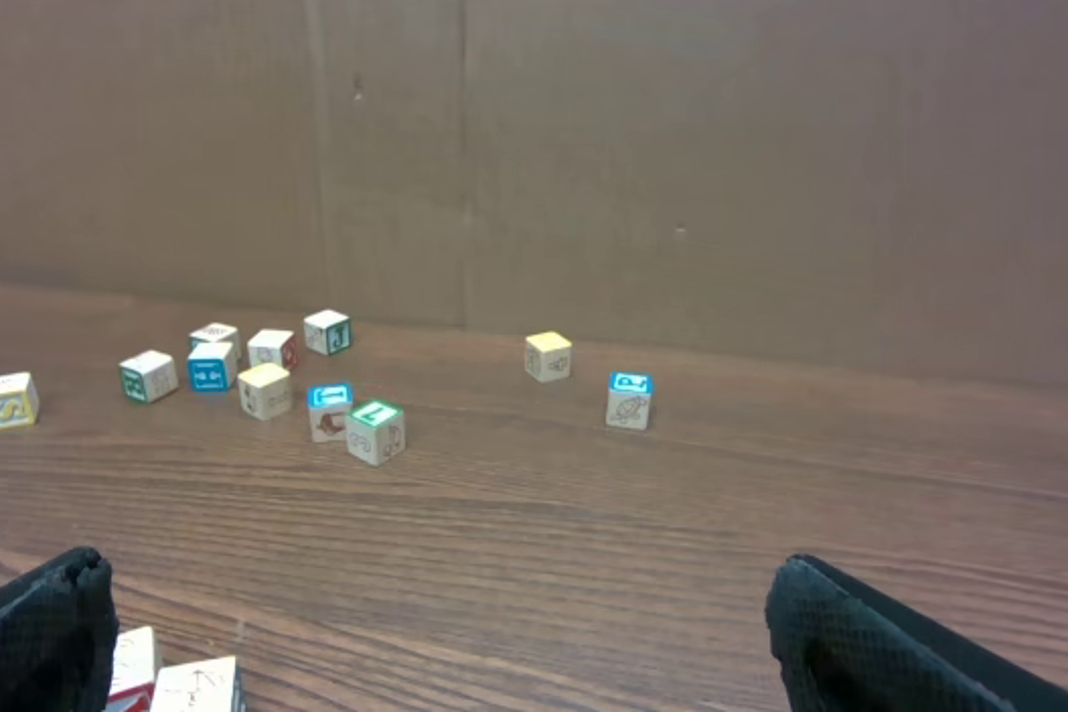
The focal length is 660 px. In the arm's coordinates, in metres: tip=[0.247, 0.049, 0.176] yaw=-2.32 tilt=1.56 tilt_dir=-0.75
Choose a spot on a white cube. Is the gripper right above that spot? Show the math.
White cube: at (373, 426)
Spot straight below the gripper: below the picture
Offset right in the picture ≈ -0.056 m
Offset up in the picture ≈ 0.299 m
Picture right, in the arm's axes = (cos(yaw), sin(yaw)) = (cos(-2.32), sin(-2.32)) = (-0.681, -0.732)
Picture up, in the arm's axes = (-sin(yaw), cos(yaw)) = (0.732, -0.681)
Move = offset right · picture right + offset up · picture up = -0.056 · (-0.681, -0.732) + 0.299 · (0.732, -0.681) = (0.257, -0.163) m
New position = tip + move = (0.247, 0.049) + (0.257, -0.163) = (0.504, -0.114) m
Distance to move = √(0.257² + (-0.163)²) = 0.304 m
Lined up (within 0.02 m)? 0.304 ≥ 0.02, so no
